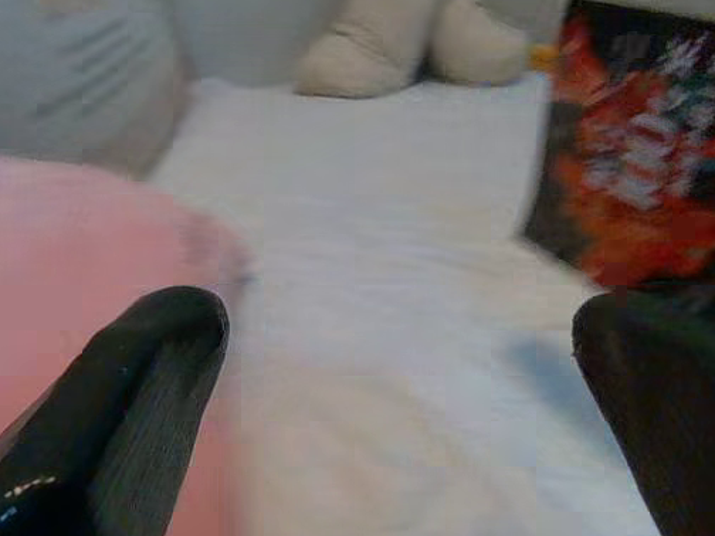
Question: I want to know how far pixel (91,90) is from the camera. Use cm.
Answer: Roughly 65.1 cm.

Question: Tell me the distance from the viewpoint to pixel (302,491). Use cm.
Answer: Roughly 32.2 cm.

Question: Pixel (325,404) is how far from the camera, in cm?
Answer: Roughly 37.6 cm.

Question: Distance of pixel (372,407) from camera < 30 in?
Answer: Yes.

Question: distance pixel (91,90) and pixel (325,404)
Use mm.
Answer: Roughly 488 mm.

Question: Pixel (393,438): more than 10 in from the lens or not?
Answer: Yes.

